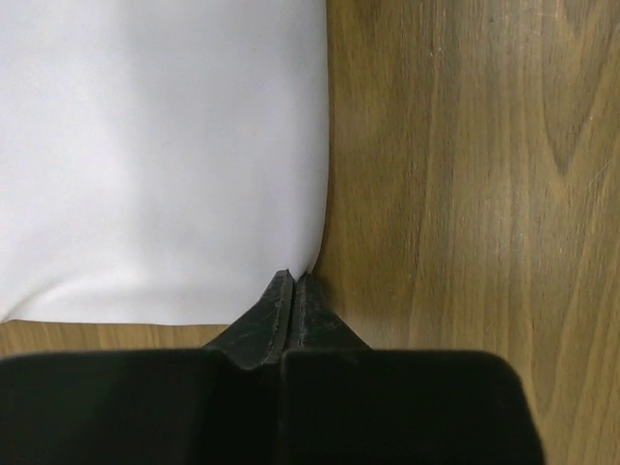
The z-distance from the camera to the surface at 273,238 is 15.1 cm.
The distance of the surface at 291,81 from the surface at 478,161 is about 7.2 cm.
The distance from the surface at 589,221 to the surface at 273,238 is 11.5 cm.
The range from the camera to the surface at 291,81 is 13.3 cm.
The depth of the surface at 117,105 is 14.2 cm.
From where the picture was taken, the surface at 478,161 is about 13.4 cm away.
From the viewpoint of this photo, the surface at 589,221 is 13.3 cm away.
